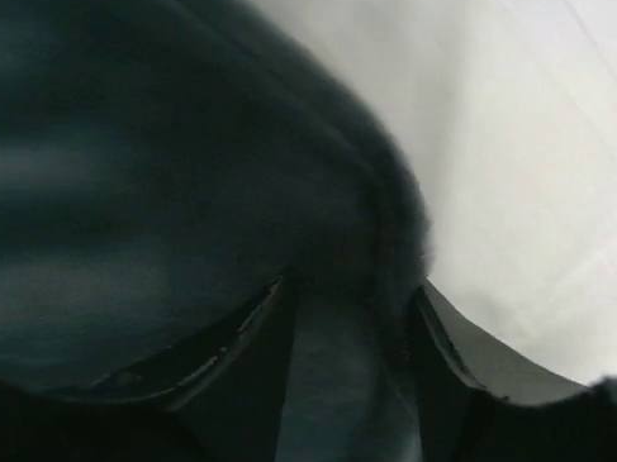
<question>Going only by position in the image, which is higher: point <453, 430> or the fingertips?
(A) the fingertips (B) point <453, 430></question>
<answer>A</answer>
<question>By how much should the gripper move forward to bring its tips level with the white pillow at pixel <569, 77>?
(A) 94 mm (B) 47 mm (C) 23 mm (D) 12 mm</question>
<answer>A</answer>
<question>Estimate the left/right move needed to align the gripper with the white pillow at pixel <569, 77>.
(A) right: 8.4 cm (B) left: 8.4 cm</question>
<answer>A</answer>
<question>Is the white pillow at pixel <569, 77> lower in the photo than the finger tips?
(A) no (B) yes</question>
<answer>A</answer>
